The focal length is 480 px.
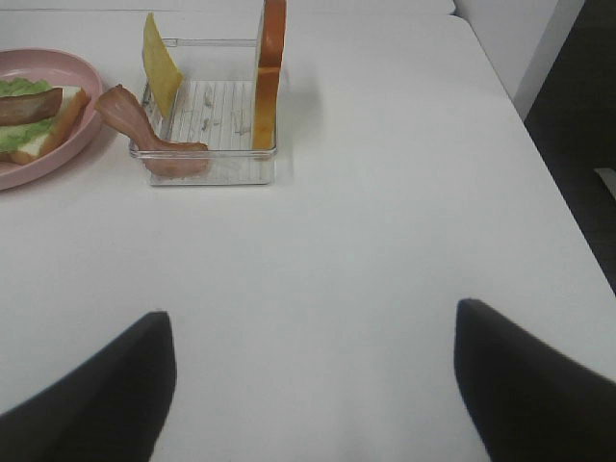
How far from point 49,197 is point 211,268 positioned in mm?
175

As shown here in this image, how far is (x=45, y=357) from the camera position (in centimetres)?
35.2

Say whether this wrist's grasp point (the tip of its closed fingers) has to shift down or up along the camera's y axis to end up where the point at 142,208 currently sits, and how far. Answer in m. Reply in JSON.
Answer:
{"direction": "up", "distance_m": 0.036}

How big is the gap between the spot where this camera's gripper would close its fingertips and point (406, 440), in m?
0.244

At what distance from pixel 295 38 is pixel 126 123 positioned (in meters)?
0.299

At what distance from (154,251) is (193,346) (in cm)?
9.7

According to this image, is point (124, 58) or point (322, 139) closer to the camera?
point (322, 139)

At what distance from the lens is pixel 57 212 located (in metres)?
0.440

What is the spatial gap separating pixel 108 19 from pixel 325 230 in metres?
0.449

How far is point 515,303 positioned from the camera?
39.4cm

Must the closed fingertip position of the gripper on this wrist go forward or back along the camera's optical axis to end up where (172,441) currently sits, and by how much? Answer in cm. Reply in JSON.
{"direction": "forward", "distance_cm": 19.8}

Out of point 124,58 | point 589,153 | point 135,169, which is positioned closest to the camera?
point 135,169

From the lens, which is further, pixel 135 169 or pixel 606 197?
pixel 606 197

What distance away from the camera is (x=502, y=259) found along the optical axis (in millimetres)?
422

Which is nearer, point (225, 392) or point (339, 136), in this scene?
point (225, 392)

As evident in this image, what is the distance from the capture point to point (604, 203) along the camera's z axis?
146.1cm

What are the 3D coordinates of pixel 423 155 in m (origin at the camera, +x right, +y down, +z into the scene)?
(0.122, -0.061, 0.505)

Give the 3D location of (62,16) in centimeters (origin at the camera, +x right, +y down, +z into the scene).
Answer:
(-32.9, -26.3, 65.1)

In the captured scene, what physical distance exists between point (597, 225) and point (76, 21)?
140.5 cm

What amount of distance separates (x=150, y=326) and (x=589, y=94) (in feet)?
6.775

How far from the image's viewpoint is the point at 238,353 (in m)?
0.358

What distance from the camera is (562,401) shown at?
0.247 ft

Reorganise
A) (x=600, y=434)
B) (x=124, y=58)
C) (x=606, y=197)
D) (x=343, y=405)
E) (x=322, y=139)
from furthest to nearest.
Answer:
1. (x=606, y=197)
2. (x=124, y=58)
3. (x=322, y=139)
4. (x=343, y=405)
5. (x=600, y=434)

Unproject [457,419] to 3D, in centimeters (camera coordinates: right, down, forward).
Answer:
(10.3, 14.1, 33.3)

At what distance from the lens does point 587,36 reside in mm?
2057

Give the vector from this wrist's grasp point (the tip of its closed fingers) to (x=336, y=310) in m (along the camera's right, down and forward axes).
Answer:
(0.023, 0.046, 0.263)

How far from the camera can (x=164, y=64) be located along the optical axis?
525mm
